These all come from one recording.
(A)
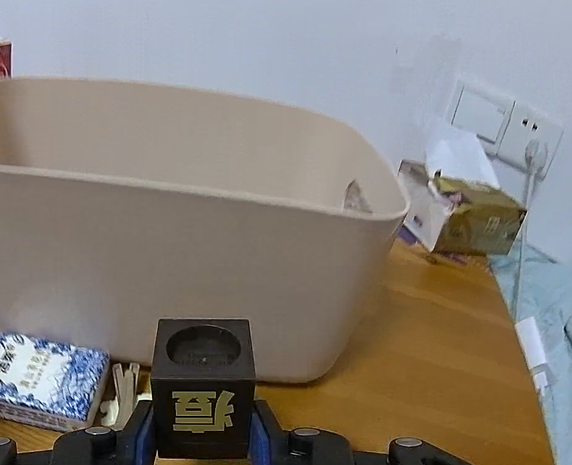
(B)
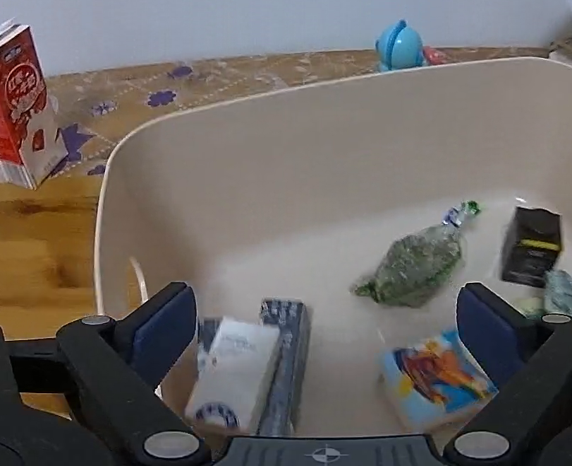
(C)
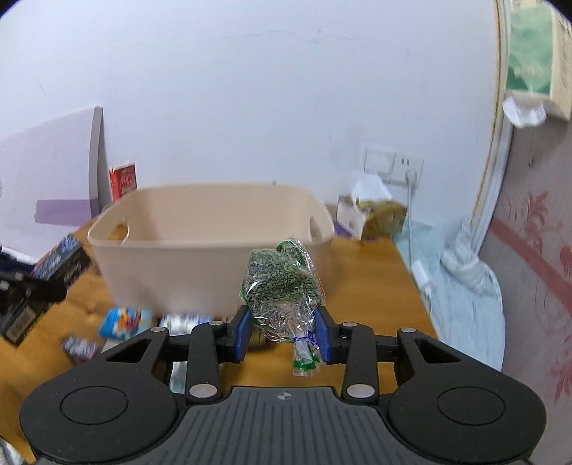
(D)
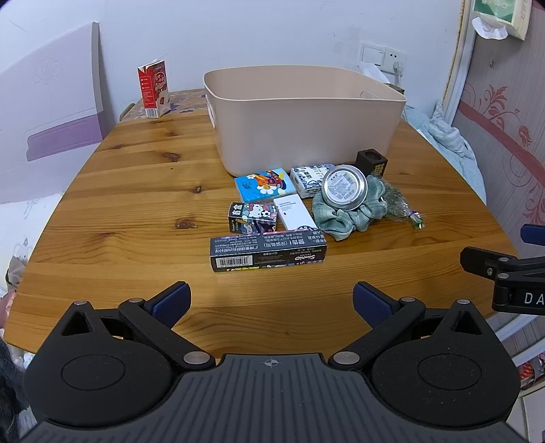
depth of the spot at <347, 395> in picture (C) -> 5.7 cm
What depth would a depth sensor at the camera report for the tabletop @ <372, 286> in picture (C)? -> 41.4 cm
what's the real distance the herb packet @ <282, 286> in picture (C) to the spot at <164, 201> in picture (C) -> 36.2 cm
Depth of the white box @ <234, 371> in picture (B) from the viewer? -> 25.6 cm
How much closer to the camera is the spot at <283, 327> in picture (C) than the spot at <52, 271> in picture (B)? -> 22.5 cm
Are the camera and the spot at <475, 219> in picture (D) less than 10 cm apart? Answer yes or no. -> no
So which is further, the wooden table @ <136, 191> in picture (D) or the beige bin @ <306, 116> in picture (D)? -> the wooden table
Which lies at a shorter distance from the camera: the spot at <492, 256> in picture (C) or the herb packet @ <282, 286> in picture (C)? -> the herb packet @ <282, 286> in picture (C)
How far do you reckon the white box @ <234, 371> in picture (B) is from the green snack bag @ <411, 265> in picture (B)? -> 12.7 cm
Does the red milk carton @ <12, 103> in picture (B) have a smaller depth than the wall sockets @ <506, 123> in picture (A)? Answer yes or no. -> yes
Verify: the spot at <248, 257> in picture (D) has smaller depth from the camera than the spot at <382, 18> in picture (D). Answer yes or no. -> yes
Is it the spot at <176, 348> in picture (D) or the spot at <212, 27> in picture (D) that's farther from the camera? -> the spot at <212, 27> in picture (D)
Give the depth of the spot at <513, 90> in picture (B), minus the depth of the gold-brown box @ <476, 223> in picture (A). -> -15.8 cm
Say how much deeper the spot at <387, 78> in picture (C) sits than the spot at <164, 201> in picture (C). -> 11.3 cm
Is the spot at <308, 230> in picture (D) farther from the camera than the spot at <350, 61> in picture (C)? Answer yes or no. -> no
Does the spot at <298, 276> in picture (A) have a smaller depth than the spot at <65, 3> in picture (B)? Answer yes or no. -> yes
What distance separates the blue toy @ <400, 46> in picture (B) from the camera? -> 47.1 cm
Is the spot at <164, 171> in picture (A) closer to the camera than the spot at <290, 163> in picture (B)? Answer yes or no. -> no
